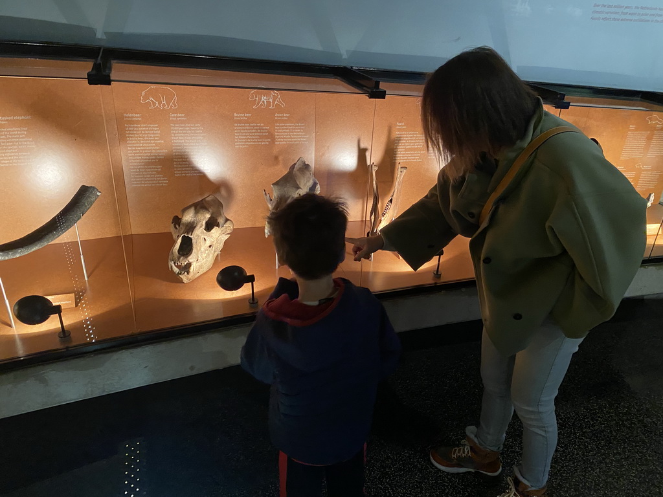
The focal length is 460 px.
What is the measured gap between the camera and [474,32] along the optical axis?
2.80 metres

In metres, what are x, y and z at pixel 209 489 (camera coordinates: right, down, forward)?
(-0.51, 1.00, 1.89)

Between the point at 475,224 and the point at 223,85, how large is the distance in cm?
129

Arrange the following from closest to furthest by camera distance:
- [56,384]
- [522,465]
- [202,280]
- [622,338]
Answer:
[522,465]
[56,384]
[202,280]
[622,338]

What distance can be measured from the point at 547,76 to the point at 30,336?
11.1 feet

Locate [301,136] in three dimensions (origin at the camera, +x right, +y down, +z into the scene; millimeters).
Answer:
(-161, -600, 2436)

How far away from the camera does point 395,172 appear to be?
8.55 ft

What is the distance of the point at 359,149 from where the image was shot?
97.4 inches

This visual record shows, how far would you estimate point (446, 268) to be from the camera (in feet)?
9.75

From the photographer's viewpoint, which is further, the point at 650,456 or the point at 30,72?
the point at 650,456

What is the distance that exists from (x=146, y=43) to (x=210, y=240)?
3.39 feet

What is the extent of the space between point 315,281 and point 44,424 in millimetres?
1734

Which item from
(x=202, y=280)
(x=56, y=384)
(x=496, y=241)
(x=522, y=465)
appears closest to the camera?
(x=496, y=241)

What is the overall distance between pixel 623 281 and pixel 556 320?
0.24m

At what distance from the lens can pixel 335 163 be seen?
99.3 inches

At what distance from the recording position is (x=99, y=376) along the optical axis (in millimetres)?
2213

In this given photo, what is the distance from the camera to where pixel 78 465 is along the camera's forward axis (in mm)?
1974

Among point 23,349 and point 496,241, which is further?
point 23,349

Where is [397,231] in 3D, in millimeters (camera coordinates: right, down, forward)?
(263, -68, 1811)

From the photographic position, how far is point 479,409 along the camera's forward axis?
2.39 m

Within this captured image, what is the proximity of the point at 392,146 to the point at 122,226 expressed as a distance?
1.50 m

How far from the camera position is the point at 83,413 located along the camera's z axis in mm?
2211

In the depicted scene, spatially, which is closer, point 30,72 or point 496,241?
point 496,241
